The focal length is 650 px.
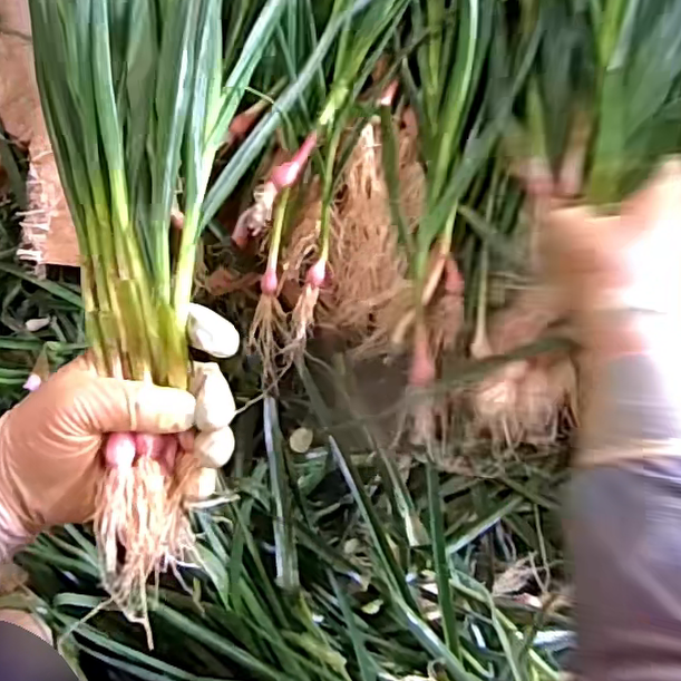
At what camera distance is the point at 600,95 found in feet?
1.443

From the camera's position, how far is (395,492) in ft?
1.672

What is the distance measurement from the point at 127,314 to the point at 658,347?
27.3 centimetres

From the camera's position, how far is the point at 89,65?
0.313 m

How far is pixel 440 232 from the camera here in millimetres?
465

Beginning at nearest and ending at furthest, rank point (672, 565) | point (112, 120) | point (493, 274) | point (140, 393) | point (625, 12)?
point (140, 393) < point (112, 120) < point (672, 565) < point (625, 12) < point (493, 274)

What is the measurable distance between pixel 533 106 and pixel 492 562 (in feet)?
1.104

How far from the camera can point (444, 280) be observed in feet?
1.582

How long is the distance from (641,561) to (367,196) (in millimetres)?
265

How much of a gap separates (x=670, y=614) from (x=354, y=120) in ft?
1.048

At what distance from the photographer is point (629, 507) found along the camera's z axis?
0.348m

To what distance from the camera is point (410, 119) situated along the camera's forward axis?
467mm

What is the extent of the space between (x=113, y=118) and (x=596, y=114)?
30.3cm

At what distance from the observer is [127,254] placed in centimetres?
29.0

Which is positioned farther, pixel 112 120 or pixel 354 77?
pixel 354 77

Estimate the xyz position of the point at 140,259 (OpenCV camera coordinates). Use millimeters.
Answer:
(-95, -39, 291)

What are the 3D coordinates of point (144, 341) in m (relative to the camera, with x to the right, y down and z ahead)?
(-0.092, 0.000, 0.287)

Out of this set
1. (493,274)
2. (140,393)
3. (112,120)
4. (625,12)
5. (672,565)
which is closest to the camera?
(140,393)

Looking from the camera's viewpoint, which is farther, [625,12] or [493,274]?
[493,274]

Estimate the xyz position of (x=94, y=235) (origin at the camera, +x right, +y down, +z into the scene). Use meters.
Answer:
(-0.126, -0.054, 0.308)

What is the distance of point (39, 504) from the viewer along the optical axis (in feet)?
0.911

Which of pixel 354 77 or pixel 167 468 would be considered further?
pixel 354 77

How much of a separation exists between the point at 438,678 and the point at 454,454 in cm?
15.4
